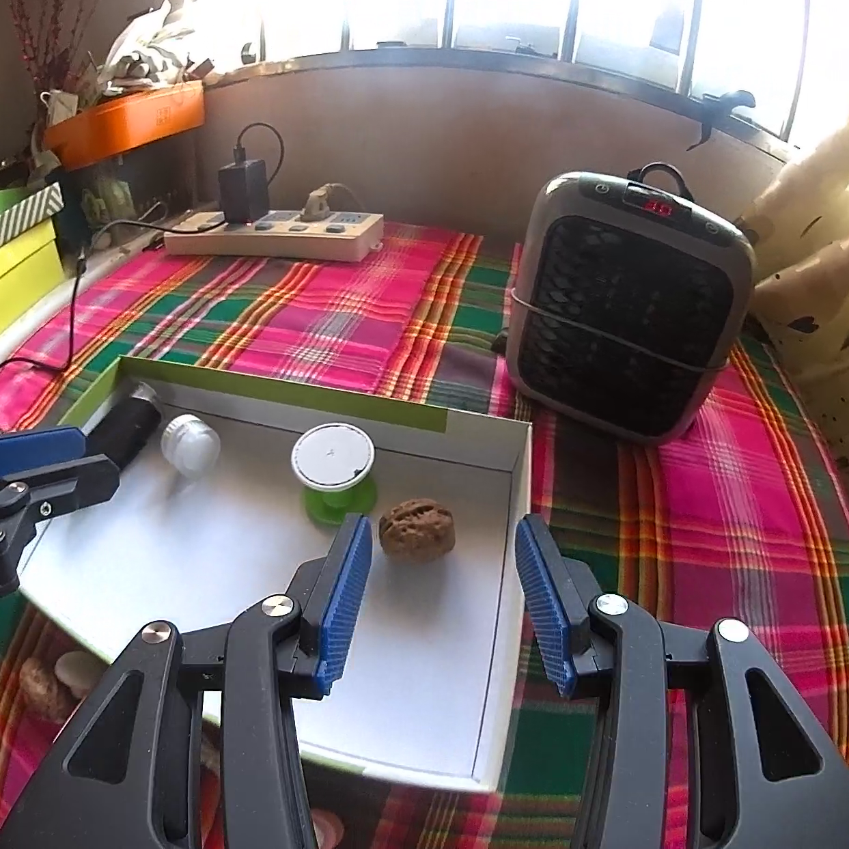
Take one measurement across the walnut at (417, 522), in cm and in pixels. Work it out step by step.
Real span ≈ 2.4 cm
Opposite edges: (417, 498), (417, 561)
Span in the image = 561 - 498 = 63 px
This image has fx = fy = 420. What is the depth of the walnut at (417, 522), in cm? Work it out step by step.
Distance = focal length × real span / span in the image = 420 × 2.4 / 63 = 16.0 cm
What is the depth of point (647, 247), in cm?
15.7
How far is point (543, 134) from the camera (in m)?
0.382
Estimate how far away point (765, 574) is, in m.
0.166
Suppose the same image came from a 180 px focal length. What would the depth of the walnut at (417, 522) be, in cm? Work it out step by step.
Distance = focal length × real span / span in the image = 180 × 2.4 / 63 = 6.9 cm
